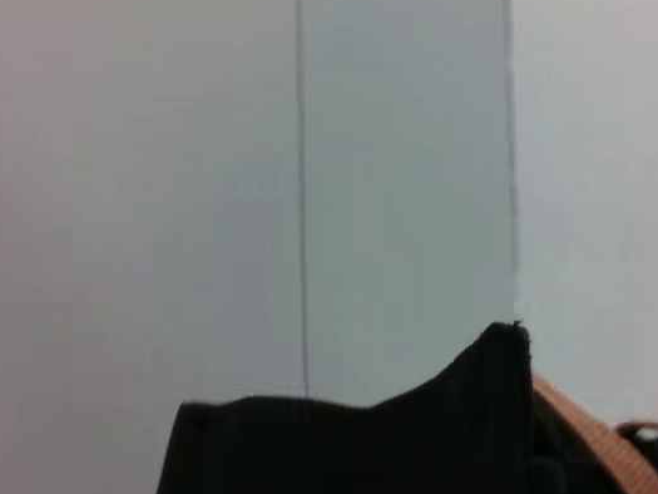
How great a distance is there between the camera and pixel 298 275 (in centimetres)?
63.5

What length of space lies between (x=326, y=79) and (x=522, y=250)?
1.312 feet

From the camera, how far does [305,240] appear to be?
2.102 feet

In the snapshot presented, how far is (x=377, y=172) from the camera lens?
0.70 m

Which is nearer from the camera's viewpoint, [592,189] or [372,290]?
[372,290]

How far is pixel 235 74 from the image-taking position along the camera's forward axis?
59.1 centimetres

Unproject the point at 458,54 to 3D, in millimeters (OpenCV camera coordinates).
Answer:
(124, -186, 744)

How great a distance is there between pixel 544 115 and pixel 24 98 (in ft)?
2.13

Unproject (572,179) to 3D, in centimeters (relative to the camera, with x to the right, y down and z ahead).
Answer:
(29.0, -8.0, 92.6)

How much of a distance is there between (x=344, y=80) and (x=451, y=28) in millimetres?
133

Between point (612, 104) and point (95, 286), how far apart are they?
653 mm

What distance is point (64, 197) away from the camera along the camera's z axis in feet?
1.67

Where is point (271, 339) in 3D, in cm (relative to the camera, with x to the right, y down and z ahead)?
(-4.6, 7.4, 60.8)

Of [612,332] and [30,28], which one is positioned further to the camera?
[612,332]

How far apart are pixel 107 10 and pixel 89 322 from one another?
0.707 ft

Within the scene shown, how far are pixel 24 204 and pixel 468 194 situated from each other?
0.42 metres

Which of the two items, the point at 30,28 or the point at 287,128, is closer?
the point at 30,28

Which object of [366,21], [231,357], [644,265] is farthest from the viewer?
[644,265]

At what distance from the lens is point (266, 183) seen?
61.1cm

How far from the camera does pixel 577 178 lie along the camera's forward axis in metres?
0.92

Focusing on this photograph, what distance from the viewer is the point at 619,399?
88.5cm

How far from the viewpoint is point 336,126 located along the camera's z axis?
26.67 inches

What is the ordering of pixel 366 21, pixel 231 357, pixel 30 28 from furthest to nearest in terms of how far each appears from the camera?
pixel 366 21, pixel 231 357, pixel 30 28
